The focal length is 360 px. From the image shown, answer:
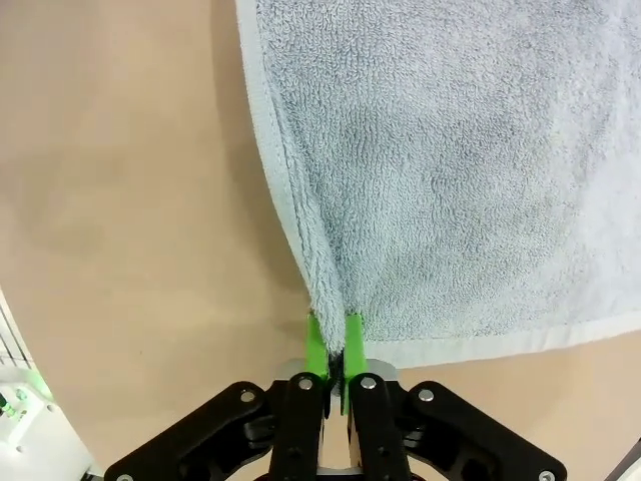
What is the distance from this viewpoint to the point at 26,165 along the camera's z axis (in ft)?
0.384

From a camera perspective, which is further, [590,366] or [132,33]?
[590,366]

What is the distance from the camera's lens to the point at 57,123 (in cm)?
11.2

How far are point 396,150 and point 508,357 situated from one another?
0.426 feet

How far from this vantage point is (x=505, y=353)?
0.160 m

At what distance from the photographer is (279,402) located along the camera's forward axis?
0.328ft

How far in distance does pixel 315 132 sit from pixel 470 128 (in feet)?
0.179

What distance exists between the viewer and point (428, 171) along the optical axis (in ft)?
0.403

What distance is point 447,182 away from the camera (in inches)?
4.89

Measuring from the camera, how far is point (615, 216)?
12.9 cm

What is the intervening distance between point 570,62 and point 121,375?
0.837 feet

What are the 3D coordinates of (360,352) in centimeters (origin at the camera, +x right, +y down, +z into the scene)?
(1.3, 3.5, 12.0)

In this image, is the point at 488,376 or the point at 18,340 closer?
the point at 488,376

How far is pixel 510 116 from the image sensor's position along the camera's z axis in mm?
115

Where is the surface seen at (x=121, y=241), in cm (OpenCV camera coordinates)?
(-8.3, -0.3, 13.5)

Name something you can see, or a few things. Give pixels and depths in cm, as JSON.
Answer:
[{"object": "towel", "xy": [451, 170], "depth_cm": 12.3}]

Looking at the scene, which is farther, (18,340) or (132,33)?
(18,340)

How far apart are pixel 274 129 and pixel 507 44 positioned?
89mm
